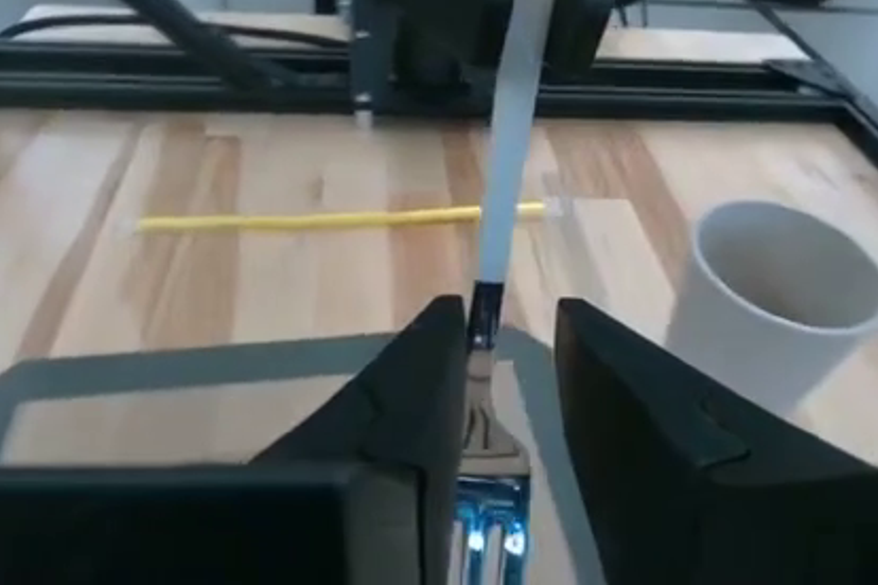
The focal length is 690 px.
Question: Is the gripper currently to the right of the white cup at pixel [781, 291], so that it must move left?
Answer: No

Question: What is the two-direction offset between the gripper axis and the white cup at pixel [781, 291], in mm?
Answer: 148 mm to the right, 97 mm down

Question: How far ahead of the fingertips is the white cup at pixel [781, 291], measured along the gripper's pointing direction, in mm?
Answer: Approx. 194 mm

